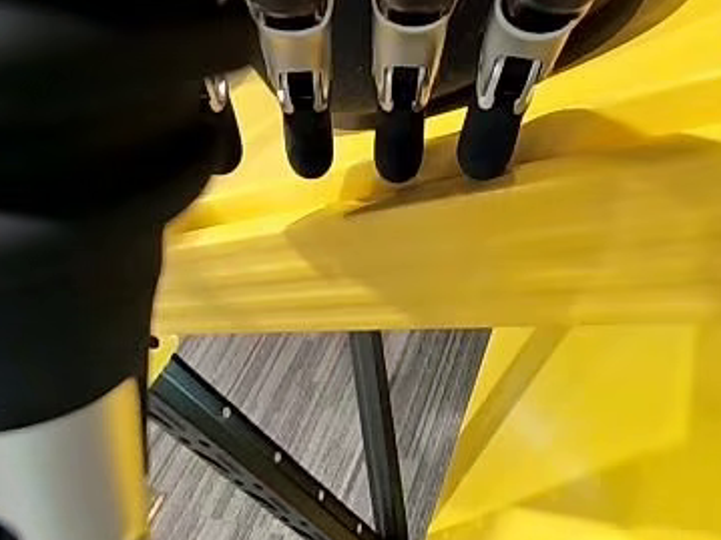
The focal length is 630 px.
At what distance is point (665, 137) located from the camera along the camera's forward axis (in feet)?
0.38

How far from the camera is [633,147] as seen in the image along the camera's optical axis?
0.12 metres

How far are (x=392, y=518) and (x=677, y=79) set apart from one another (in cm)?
48.2

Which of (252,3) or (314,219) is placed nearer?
(252,3)

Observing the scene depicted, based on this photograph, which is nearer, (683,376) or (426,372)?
(683,376)

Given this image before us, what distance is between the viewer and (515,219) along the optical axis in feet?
0.45

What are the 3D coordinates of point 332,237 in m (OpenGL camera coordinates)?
(-0.008, 0.009, -0.170)

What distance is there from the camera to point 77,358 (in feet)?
0.19

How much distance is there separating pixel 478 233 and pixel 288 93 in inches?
2.08

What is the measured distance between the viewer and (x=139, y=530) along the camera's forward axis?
74mm

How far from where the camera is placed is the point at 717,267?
0.12m

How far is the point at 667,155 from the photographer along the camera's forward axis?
0.373 feet

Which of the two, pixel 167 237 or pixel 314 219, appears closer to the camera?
pixel 314 219

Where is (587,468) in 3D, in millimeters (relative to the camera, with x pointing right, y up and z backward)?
(179, -157, -500)

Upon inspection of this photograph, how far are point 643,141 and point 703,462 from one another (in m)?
0.42

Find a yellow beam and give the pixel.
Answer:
(653, 219)

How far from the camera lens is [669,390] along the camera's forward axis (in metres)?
0.51

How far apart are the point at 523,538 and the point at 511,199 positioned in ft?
1.41
